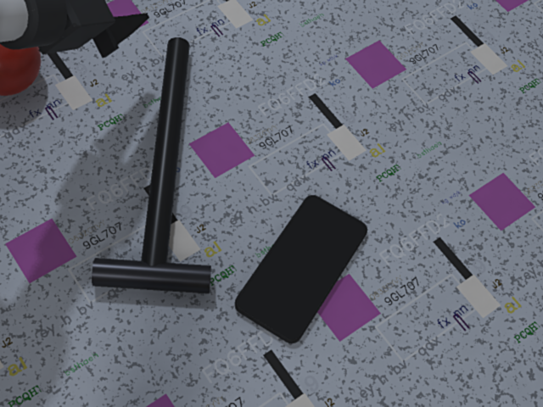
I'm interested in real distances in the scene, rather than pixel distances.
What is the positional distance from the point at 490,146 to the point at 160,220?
369mm

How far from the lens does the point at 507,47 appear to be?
37.31 inches

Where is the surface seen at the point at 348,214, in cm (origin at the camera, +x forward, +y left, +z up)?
(81.6, -7.8, -1.2)

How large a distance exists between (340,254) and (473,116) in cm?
23.7

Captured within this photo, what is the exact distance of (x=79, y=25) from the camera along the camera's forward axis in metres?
0.680

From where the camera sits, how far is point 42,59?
2.906ft

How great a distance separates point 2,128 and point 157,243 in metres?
0.222

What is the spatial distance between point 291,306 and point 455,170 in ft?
0.792

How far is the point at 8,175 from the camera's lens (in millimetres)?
815

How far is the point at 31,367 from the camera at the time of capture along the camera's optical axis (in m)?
0.725

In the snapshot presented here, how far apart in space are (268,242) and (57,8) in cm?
30.0

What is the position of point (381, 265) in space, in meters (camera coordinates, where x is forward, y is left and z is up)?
(0.802, -0.109, -0.062)

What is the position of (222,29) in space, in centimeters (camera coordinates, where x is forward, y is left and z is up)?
(92.6, 5.6, 20.1)

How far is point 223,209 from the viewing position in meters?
0.817

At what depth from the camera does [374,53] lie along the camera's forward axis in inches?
36.51

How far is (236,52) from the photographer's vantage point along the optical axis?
2.991 ft

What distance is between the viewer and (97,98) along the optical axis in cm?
86.7

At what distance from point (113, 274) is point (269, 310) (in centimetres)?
15.0
